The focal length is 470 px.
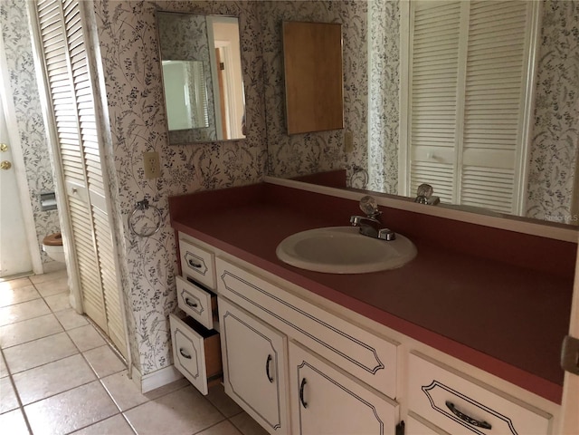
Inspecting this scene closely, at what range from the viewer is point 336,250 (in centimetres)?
172

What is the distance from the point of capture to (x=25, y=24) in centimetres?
356

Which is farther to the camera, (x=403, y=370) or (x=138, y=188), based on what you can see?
(x=138, y=188)

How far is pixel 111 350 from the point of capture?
8.60ft

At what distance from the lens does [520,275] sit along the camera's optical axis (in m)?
1.29

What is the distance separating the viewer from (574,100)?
1.20 metres

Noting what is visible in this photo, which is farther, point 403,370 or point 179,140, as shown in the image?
point 179,140

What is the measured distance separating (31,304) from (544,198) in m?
3.27

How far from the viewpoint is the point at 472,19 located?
1377 millimetres

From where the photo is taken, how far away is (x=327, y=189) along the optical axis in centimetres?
203

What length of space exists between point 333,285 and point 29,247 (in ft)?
11.3

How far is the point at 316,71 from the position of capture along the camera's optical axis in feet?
6.96

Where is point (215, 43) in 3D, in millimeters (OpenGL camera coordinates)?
(-328, 774, -2109)

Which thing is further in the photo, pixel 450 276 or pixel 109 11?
pixel 109 11

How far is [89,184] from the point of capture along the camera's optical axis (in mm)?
2410

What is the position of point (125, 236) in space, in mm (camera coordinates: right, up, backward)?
(-704, -83, -2033)

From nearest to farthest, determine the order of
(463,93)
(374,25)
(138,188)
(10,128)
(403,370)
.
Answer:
(403,370) → (463,93) → (374,25) → (138,188) → (10,128)

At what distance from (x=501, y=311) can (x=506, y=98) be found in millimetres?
610

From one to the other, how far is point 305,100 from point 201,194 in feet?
2.12

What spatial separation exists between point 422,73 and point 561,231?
0.65 meters

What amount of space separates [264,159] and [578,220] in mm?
1471

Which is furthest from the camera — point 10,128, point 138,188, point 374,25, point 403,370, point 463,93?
point 10,128

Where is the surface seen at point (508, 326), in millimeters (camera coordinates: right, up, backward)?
(467, -232, -1010)
